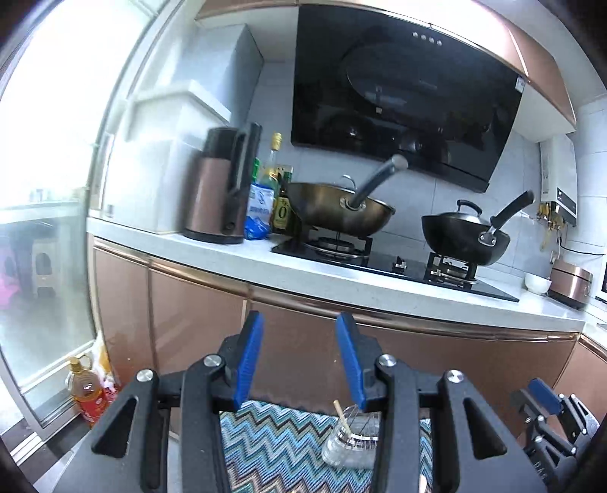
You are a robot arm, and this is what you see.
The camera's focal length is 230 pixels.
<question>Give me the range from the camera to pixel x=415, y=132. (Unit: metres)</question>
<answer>0.716 metres.</answer>
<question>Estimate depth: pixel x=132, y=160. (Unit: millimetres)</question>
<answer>421 millimetres.</answer>
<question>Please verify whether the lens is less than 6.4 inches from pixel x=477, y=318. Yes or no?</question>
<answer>No.</answer>
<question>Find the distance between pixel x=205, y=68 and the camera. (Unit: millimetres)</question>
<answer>594 millimetres.</answer>
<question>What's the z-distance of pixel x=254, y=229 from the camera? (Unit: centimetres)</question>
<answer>63.7 centimetres.</answer>
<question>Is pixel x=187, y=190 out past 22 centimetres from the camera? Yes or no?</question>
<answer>Yes.</answer>
